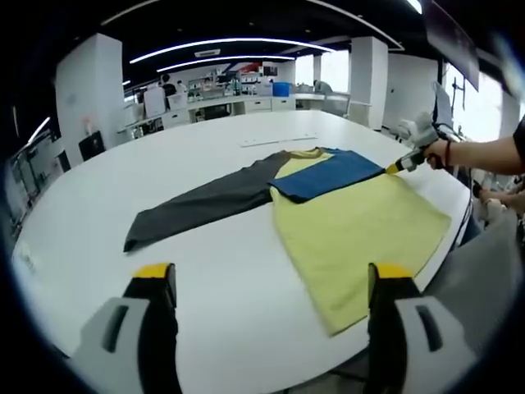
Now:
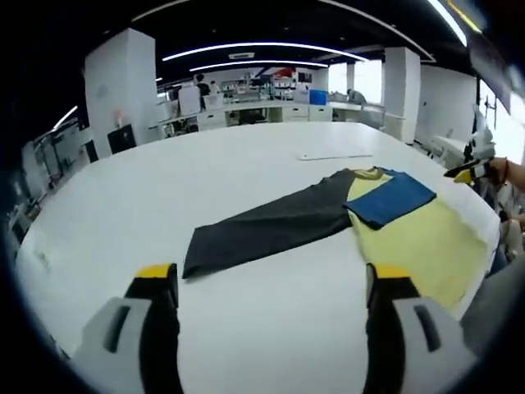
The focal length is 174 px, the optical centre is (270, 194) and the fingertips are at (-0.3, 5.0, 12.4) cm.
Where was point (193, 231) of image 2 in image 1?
[137, 215]
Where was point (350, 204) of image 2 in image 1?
[276, 181]
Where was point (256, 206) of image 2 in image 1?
[189, 190]
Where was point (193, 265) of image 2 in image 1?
[131, 239]
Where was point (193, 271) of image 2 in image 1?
[132, 245]
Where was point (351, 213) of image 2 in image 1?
[273, 189]
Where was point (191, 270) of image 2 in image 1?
[130, 244]
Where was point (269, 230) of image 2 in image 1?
[195, 208]
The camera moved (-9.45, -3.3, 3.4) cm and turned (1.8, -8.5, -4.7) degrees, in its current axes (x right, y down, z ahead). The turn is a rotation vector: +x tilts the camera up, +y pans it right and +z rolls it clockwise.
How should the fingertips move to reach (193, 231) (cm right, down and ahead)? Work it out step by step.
Same point in image 1: (137, 215)
Lens distortion: large, but it has little effect on this depth
Without the rotation = (137, 215) rotated by (-1.8, 8.5, 4.7) degrees = (172, 209)
Parallax in y = 209 - 231 = -22 px
Pixels from centre = 209 - 194 = 15 px
Depth = (focal length * move down - pixels from centre * move ahead) / parallax = (174 * (-3.3) - 15 * 3.4) / (-22) = (-574.2 - 51) / (-22) = -625.2 / (-22) = 28.4 cm
Right of the camera ≈ -13.8 cm
Down from the camera ≈ 6.5 cm
From the fingertips = (right, down, depth) - fingertips = (-13.8, 6.5, 28.4) - (-0.3, 5.0, 12.4) = (-13.5, 1.5, 16.0) cm
Between the fingers? no
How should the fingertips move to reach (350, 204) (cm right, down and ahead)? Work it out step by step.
Same point in image 1: (276, 181)
Lens distortion: too large to triangulate
Depth by eye ≈ 32.4 cm
Right of the camera ≈ 16.1 cm
Down from the camera ≈ 2.0 cm
From the fingertips = (right, down, depth) - fingertips = (16.1, 2.0, 32.4) - (-0.3, 5.0, 12.4) = (16.4, -3.0, 20.0) cm
Between the fingers? no
